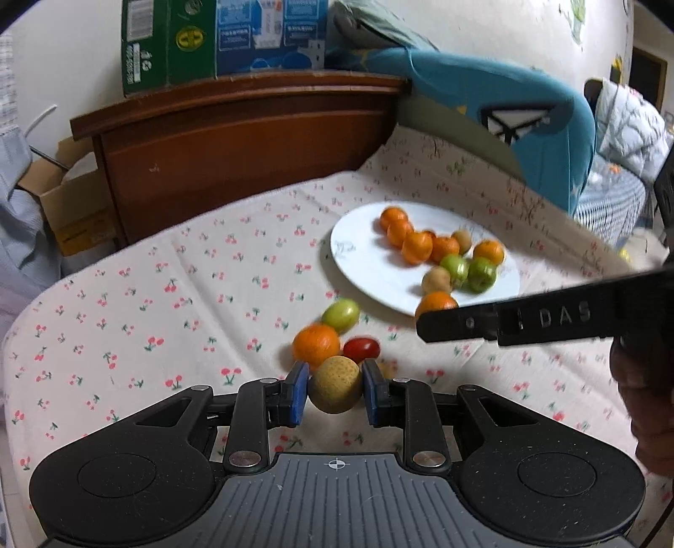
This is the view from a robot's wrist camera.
The range from the camera to the dark wooden headboard at <244, 139> is 372 mm.
The depth of the blue carton at <271, 36> exceeds that of the teal cushion at <526, 100> by 171 mm.
The z-distance from the camera to the tan fruit at <335, 389> is 131 mm.
The estimated depth of the red tomato at <362, 348> from the camera is 219 mm.
The photo places the green fruit at <341, 314> at a depth of 238 mm.
The 3D distance between the green fruit at <341, 314> and the red tomato at <362, 348> comes to 33 mm.
The Euclidean distance from the teal cushion at <526, 100> to the dark wooden headboard at <244, 139> measures 370 mm.
Of the surface at <153, 171> and the surface at <413, 127>, the one nearer the lens is the surface at <153, 171>.
